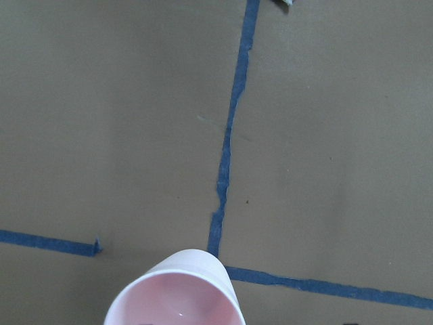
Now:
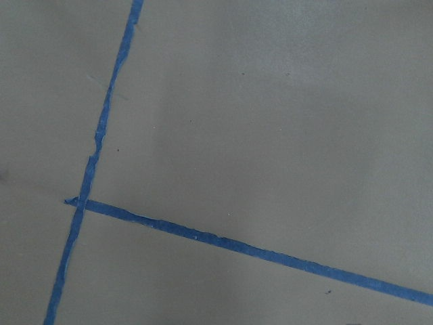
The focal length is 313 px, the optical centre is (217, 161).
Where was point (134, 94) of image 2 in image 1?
[258, 133]
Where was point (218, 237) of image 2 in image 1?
[380, 291]
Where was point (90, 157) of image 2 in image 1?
[213, 214]
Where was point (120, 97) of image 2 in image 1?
[242, 139]
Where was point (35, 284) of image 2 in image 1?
out of view
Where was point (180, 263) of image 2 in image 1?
out of view
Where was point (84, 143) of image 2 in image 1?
[204, 197]
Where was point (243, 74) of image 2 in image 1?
[385, 96]
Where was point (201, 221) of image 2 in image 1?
[357, 275]
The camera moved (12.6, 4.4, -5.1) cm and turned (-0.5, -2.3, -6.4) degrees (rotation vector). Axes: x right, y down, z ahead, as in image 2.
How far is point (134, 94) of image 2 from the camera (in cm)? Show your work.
Same point in image 1: (258, 133)
Lens distortion: small
Without the rotation = (258, 133) rotated by (0.5, 2.3, 6.4) degrees = (274, 136)
Shift in x = 274 − 134 = 140 px
Pixels from centre = 274 − 217 = 57 px
Depth = (focal length × move right − pixels from centre × move ahead) / shift = (313 × 12.6 − 57 × (-5.1)) / 140 = (3943.8 − (-290.7)) / 140 = 4234.5 / 140 = 30.2 cm
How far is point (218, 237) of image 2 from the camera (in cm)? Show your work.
Same point in image 1: (380, 291)
Lens distortion: small
Without the rotation = (380, 291) rotated by (0.5, 2.3, 6.4) degrees = (380, 309)
Shift in x = 380 − 218 = 162 px
Pixels from centre = 380 − 217 = 163 px
Depth = (focal length × move right − pixels from centre × move ahead) / shift = (313 × 12.6 − 163 × (-5.1)) / 162 = (3943.8 − (-831.3)) / 162 = 4775.1 / 162 = 29.5 cm
